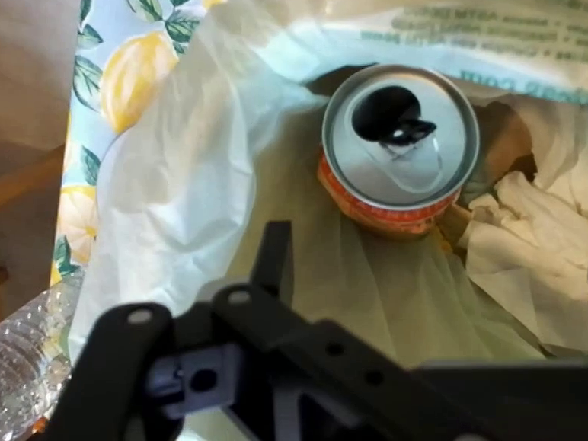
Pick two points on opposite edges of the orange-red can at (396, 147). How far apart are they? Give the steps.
Physical span ≈ 5.0 cm
Endpoints: (322, 123), (471, 173)
Span in the image = √((471 - 322)² + (173 - 123)²) = 157 px
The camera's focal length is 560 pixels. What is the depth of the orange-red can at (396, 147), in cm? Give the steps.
Distance = focal length × physical span / span in the image = 560 × 5.0 / 157 = 17.8 cm
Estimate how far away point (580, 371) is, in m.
0.10
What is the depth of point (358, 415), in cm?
7.8
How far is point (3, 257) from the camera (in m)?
1.52
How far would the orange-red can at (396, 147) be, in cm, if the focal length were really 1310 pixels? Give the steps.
Distance = focal length × physical span / span in the image = 1310 × 5.0 / 157 = 41.7 cm
